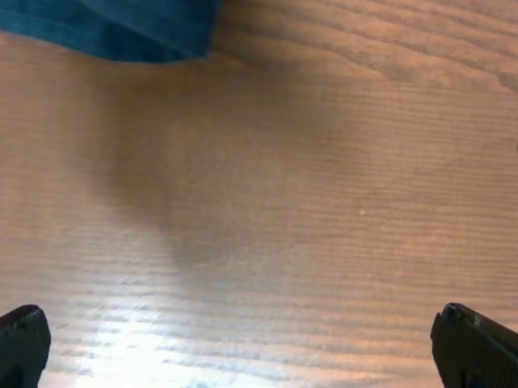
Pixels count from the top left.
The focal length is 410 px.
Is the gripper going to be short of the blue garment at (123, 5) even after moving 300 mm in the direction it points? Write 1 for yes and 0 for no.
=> 0
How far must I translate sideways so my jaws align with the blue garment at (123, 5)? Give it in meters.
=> Left by 0.061 m
